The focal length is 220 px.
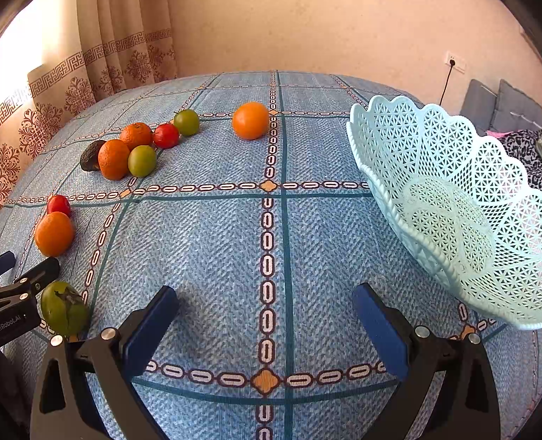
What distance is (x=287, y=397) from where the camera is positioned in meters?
0.077

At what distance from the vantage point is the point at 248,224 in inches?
5.55

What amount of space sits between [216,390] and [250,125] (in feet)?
0.668

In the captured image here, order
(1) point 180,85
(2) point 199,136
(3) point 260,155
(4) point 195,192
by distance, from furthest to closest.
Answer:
(1) point 180,85
(2) point 199,136
(3) point 260,155
(4) point 195,192

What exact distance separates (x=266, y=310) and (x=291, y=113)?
226 mm

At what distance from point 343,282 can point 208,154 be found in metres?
0.160

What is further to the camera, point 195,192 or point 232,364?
point 195,192

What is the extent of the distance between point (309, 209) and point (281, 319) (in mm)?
77

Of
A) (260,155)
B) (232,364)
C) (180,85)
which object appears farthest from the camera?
(180,85)

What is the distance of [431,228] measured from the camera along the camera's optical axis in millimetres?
130

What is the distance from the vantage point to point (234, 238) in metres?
0.135

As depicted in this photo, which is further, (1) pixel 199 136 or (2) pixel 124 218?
(1) pixel 199 136

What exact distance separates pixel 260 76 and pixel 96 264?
1.400ft

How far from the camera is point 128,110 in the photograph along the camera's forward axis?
27.6 cm

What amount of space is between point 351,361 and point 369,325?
23 millimetres

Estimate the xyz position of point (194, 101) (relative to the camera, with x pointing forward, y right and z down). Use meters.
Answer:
(0.276, -0.114, -0.180)

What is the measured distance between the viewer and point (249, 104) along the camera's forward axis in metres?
0.190

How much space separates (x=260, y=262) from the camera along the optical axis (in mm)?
125

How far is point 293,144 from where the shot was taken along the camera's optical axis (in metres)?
0.201

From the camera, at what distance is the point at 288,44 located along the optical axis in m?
0.804

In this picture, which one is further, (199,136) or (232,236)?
(199,136)

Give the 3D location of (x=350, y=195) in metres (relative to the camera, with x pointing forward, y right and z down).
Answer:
(0.157, 0.061, -0.019)

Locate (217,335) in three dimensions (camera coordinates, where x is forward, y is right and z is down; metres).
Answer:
(0.097, -0.027, 0.059)
